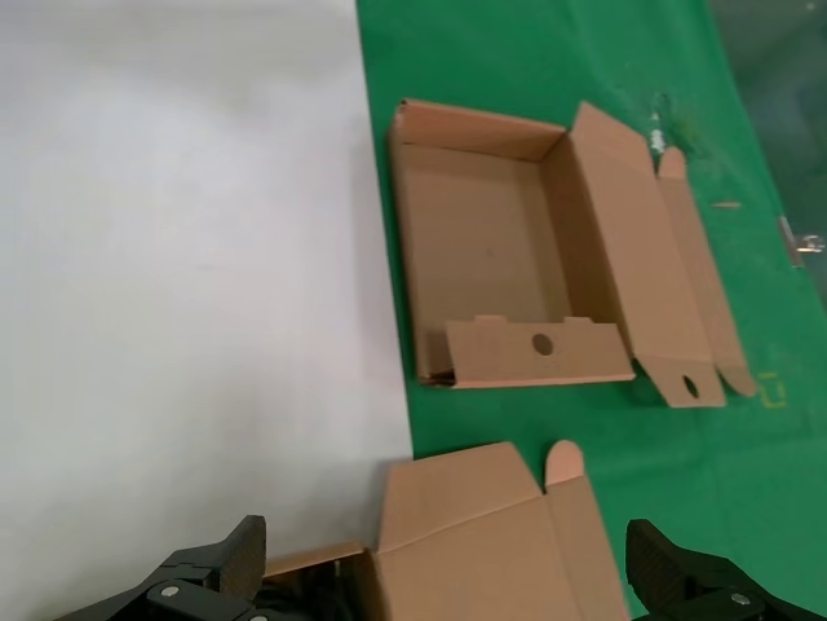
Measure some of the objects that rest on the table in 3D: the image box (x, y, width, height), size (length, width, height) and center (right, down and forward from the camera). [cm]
open cardboard box: [389, 100, 367, 306]; [40.2, 30.6, 4.7]; [17.4, -5.7, 48.9] cm

